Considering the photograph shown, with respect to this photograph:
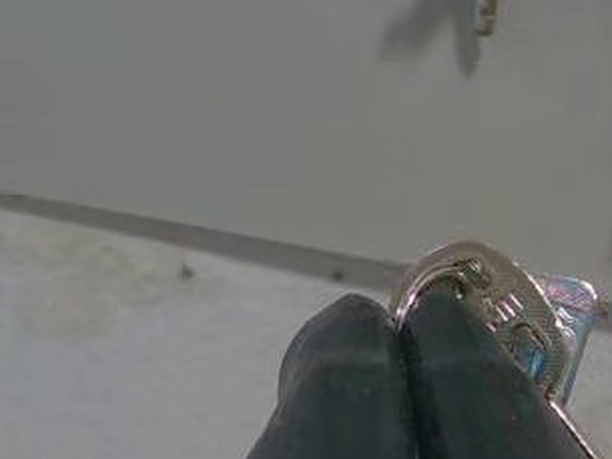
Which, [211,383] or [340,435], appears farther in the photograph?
[211,383]

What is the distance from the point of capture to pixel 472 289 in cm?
11.0

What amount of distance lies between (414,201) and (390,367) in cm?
16.4

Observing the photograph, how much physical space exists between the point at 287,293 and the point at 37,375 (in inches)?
4.37

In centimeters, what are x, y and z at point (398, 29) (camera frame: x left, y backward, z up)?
(-2.5, -22.4, 5.4)

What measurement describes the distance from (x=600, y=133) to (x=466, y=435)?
0.552 feet

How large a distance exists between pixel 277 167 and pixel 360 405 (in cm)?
18.2

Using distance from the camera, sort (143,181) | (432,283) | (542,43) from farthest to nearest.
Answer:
(143,181)
(542,43)
(432,283)

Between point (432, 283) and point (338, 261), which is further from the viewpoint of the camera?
point (338, 261)

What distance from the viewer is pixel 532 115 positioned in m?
0.220

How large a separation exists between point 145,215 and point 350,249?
7.0 cm

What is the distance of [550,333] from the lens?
11.0cm

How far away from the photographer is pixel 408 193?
238 mm

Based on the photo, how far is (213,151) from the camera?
25.3 cm

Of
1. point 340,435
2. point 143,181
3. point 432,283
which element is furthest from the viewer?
point 143,181

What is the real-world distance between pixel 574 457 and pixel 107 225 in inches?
8.94

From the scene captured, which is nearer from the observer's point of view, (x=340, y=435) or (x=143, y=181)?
(x=340, y=435)

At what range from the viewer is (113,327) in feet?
0.944

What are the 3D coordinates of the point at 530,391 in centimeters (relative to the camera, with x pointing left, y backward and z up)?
(-2.1, -7.3, -1.5)

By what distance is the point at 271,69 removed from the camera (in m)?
0.238

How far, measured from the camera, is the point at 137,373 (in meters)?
0.291

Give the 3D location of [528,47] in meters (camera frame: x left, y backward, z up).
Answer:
(-0.058, -0.215, 0.047)

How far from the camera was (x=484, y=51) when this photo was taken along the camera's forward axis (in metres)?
0.219
